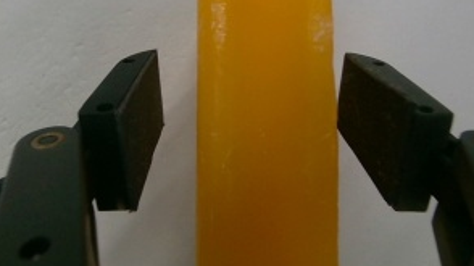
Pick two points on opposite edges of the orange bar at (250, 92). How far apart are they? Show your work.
Actual span ≈ 3.1 cm
Edge pixels: (199, 92), (334, 92)
Span in pixels = 334 - 199 = 135 px
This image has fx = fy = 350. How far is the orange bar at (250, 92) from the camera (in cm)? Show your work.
Distance = focal length × actual span / span in pixels = 350 × 3.1 / 135 = 8.0 cm
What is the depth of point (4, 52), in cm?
13.9
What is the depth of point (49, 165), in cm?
6.5
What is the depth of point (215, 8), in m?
0.08
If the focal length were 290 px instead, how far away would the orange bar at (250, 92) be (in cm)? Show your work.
Distance = focal length × actual span / span in pixels = 290 × 3.1 / 135 = 6.7 cm
